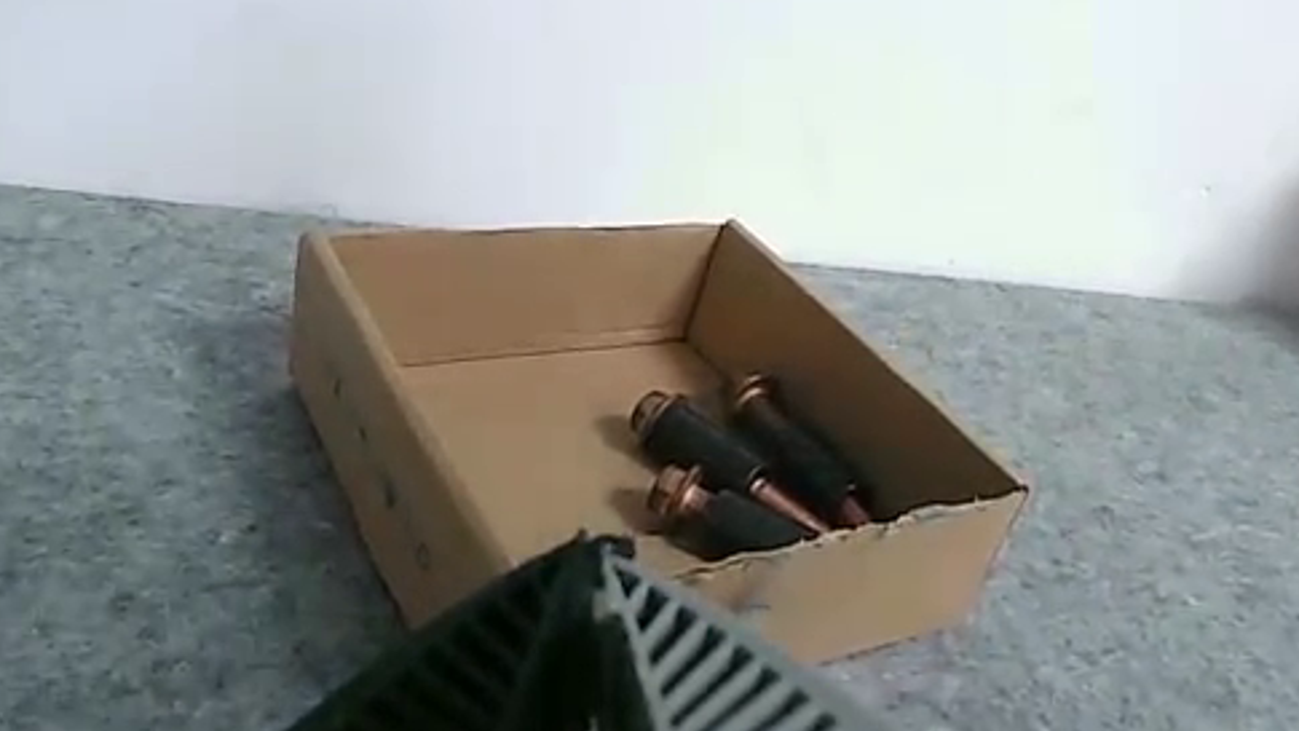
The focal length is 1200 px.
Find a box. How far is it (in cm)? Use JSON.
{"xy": [470, 368], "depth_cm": 38.6}
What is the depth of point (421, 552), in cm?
27.7
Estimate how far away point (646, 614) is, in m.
0.117
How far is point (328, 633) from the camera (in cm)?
28.3
